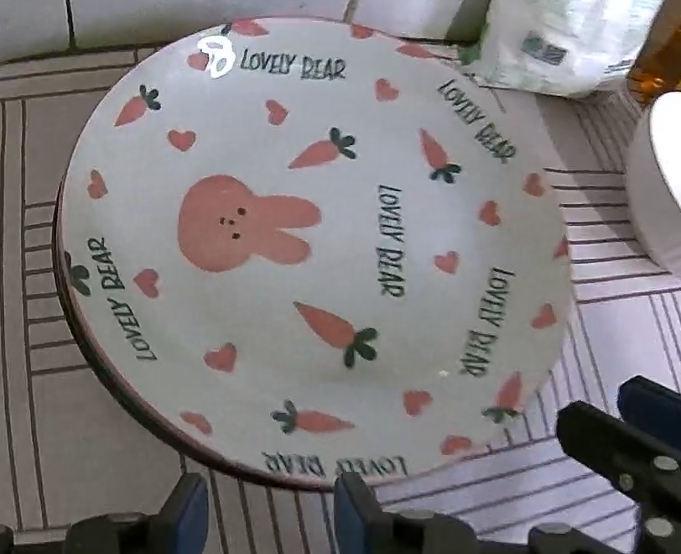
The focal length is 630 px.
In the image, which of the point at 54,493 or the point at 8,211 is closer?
the point at 54,493

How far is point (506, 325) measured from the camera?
0.255m

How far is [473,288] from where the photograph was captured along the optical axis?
26.6 cm

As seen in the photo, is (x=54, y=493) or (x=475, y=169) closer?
(x=54, y=493)

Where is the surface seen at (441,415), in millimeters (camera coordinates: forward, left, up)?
(230, -38, -51)

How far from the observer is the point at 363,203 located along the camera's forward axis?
0.269 m

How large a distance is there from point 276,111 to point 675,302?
0.249 metres

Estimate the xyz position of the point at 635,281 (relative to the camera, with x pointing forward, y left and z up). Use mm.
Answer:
(328, -167, 1)

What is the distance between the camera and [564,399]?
0.284 m

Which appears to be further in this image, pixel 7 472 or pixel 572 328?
pixel 572 328

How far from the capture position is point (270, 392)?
225mm

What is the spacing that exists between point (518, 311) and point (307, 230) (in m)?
0.094

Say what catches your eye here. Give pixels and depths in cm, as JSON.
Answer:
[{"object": "white rabbit-and-carrot plate", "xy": [310, 244], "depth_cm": 25.5}]

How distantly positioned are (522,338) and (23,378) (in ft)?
0.653

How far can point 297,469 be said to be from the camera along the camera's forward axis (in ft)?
0.658

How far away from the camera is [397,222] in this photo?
271mm

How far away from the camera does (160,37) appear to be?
0.295 metres

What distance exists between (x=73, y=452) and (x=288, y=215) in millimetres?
127
